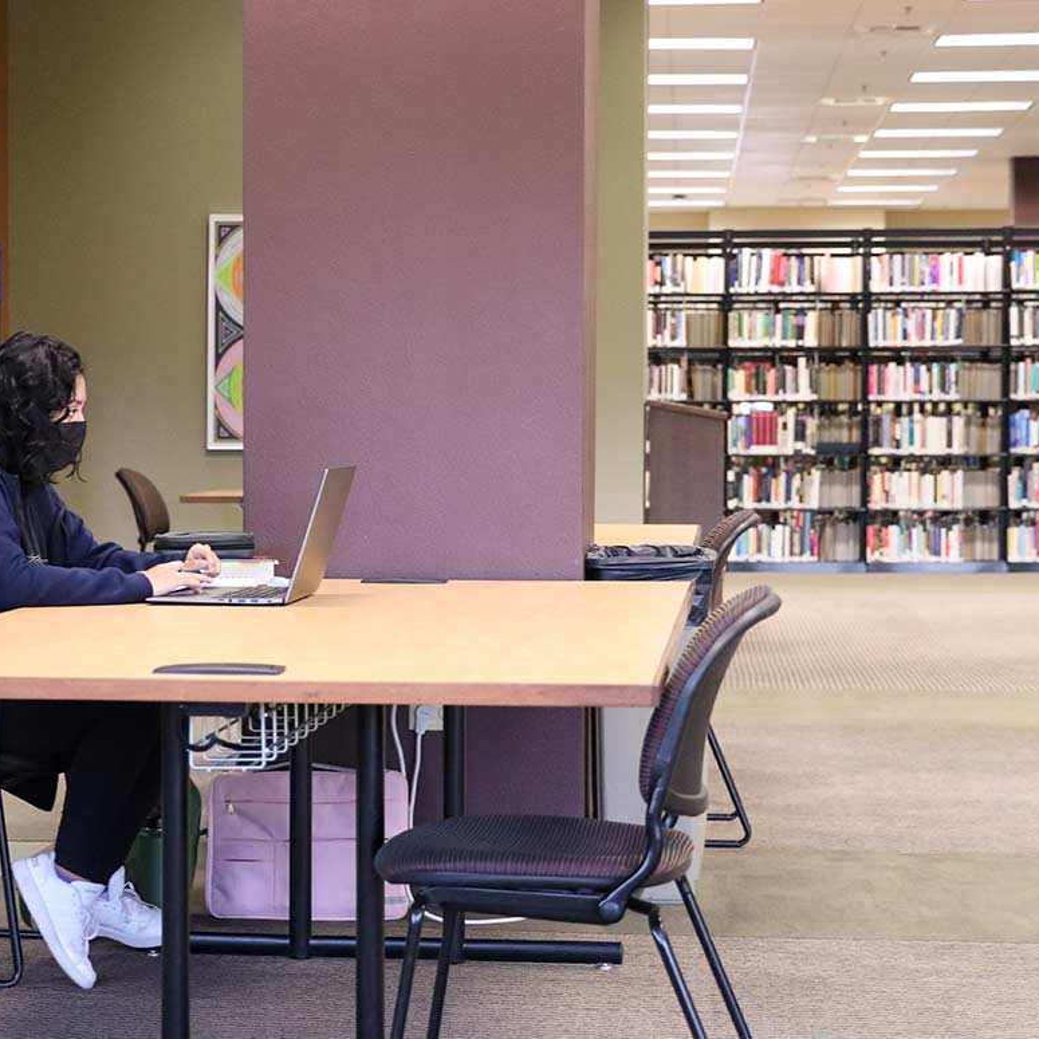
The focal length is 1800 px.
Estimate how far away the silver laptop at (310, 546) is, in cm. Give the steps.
Edges: (170, 604), (353, 466)
Real span: about 40.7 cm
Span in pixels = sqrt((353 - 170)^2 + (604 - 466)^2) = 229 px
Depth = focal length * real span / span in pixels = 1800 * 40.7 / 229 = 319.9 cm
